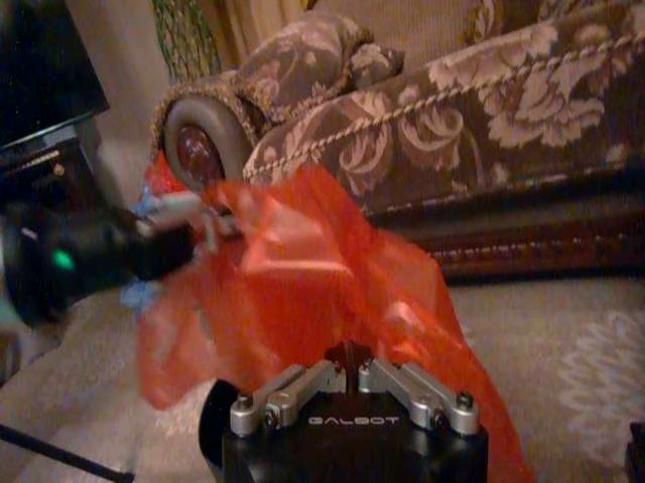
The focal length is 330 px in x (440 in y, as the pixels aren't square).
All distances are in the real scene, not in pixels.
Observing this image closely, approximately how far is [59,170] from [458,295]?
7.291 ft

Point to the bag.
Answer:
(291, 283)

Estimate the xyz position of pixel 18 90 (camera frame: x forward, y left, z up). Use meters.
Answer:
(1.736, 1.644, 0.633)

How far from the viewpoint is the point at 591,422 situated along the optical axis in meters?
0.581

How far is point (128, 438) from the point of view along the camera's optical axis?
35.94 inches

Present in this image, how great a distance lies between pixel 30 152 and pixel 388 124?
82.95 inches

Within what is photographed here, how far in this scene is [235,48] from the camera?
99.05 inches

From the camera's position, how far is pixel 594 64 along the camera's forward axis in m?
0.569

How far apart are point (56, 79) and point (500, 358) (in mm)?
2374

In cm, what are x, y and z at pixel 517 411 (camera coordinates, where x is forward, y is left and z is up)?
(62.9, -37.0, -23.7)

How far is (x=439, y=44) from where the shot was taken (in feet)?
4.380

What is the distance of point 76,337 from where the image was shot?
4.852 ft

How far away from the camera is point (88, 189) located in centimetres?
206.6

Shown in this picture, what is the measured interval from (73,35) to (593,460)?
2.572 meters

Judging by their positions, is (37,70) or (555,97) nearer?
(555,97)

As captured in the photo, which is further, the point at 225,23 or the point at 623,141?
the point at 225,23

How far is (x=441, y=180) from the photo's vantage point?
712 mm

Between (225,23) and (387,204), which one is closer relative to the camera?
(387,204)
